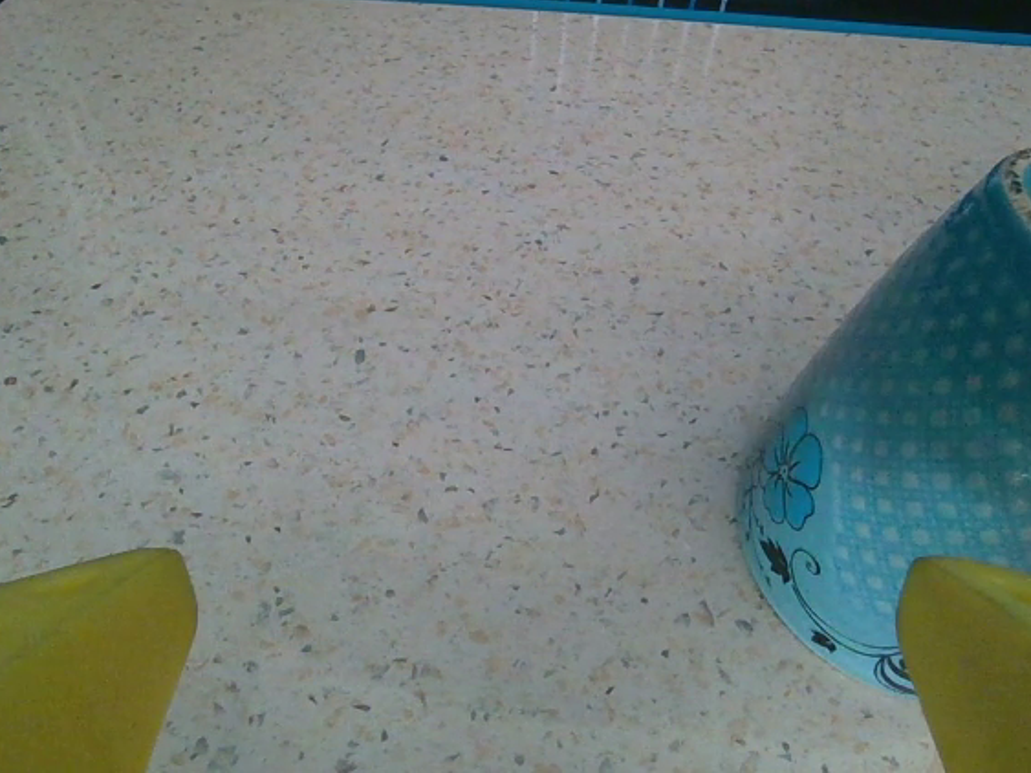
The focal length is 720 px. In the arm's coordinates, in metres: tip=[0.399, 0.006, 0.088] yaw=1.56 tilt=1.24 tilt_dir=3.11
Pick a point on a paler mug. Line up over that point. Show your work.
Paler mug: pixel (949, 425)
Spot straight below the gripper: (514, 748)
Error right in the picture ≈ 0.069 m
Error up in the picture ≈ 0.033 m
Picture right, in the arm's axes = (cos(yaw), sin(yaw)) = (cos(1.56), sin(1.56)) = (0.011, 1.000)
Picture up, in the arm's axes = (-sin(yaw), cos(yaw)) = (-1.000, 0.011)
Move = error right · picture right + error up · picture up = 0.069 · (0.011, 1.000) + 0.033 · (-1.000, 0.011) = (-0.032, 0.069) m
Target = tip + move = (0.399, 0.006) + (-0.032, 0.069) = (0.367, 0.075) m
Length of the move = √((-0.032)² + 0.069²) = 0.076 m
Lined up before moving (within 0.02 m)? 0.076 ≥ 0.02, so no
